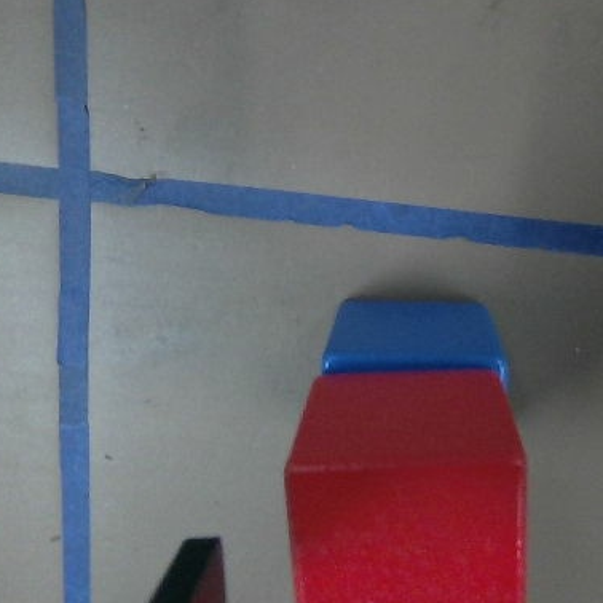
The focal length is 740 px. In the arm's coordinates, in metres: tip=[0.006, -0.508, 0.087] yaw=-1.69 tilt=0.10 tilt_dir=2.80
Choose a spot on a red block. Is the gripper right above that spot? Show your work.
Red block: pixel (405, 466)
Where the gripper would land: (443, 551)
Error right in the picture ≈ -0.008 m
Error up in the picture ≈ 0.021 m
Picture right, in the arm's axes = (cos(yaw), sin(yaw)) = (cos(-1.69), sin(-1.69)) = (-0.119, -0.993)
Picture up, in the arm's axes = (-sin(yaw), cos(yaw)) = (0.993, -0.119)
Move = error right × picture right + error up × picture up = -0.008 × (-0.119, -0.993) + 0.021 × (0.993, -0.119) = (0.022, 0.005) m
Goal = tip + move = (0.006, -0.508) + (0.022, 0.005) = (0.028, -0.503) m
Distance to move = √(0.022² + 0.005²) = 0.023 m
Lined up (within 0.02 m)? 0.023 ≥ 0.02, so no
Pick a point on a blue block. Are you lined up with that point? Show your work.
Blue block: pixel (380, 335)
Where the gripper would land: (443, 551)
Error right in the picture ≈ -0.014 m
Error up in the picture ≈ 0.033 m
Picture right, in the arm's axes = (cos(yaw), sin(yaw)) = (cos(-1.69), sin(-1.69)) = (-0.119, -0.993)
Picture up, in the arm's axes = (-sin(yaw), cos(yaw)) = (0.993, -0.119)
Move = error right × picture right + error up × picture up = -0.014 × (-0.119, -0.993) + 0.033 × (0.993, -0.119) = (0.034, 0.010) m
Goal = tip + move = (0.006, -0.508) + (0.034, 0.010) = (0.040, -0.498) m
Distance to move = √(0.034² + 0.010²) = 0.035 m
Lined up (within 0.02 m)? 0.035 ≥ 0.02, so no
